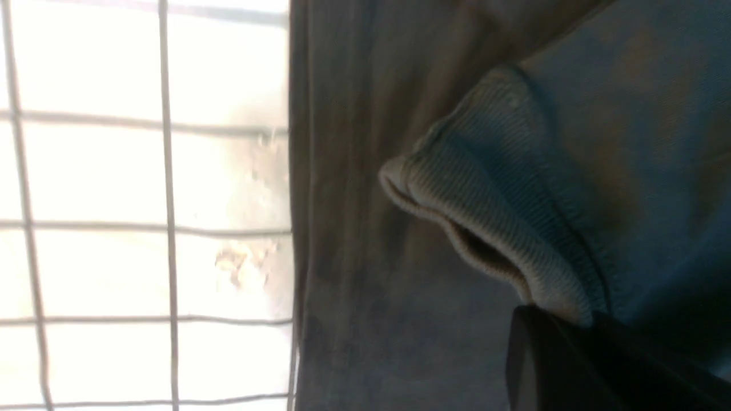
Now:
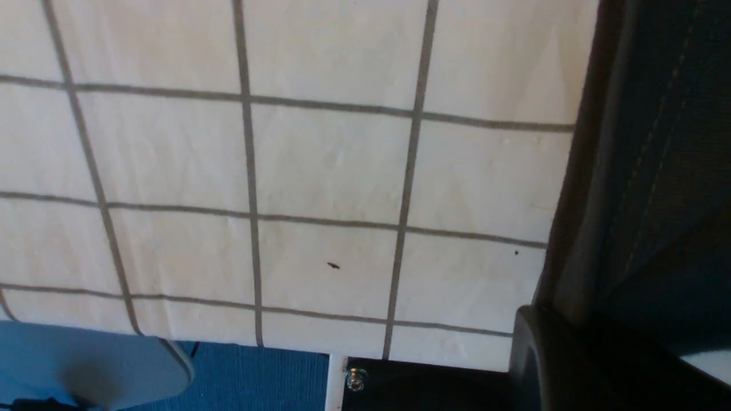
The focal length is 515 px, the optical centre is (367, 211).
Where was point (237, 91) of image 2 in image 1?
out of view
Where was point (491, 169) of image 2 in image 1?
out of view
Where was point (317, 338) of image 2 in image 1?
out of view
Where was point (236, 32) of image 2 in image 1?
out of view
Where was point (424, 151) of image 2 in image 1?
out of view
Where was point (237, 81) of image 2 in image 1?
out of view
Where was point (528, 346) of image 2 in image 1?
on the gripper
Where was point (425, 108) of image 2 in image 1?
out of view
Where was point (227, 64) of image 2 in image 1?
out of view
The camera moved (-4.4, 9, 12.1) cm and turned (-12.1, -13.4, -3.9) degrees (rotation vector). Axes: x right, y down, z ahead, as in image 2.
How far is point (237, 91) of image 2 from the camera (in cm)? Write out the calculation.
In image 1: out of view, so can't triangulate
Estimated depth ≈ 14.9 cm
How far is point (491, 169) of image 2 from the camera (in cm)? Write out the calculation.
In image 1: out of view, so can't triangulate
Estimated depth ≈ 15.7 cm
